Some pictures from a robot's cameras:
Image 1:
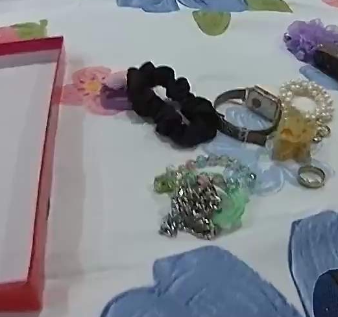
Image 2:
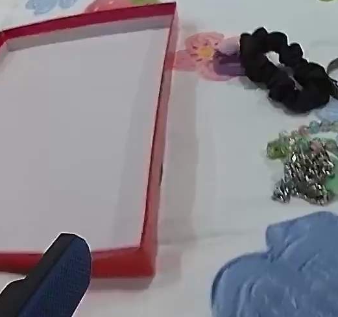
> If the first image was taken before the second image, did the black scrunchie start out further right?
no
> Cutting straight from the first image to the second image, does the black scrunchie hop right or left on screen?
right
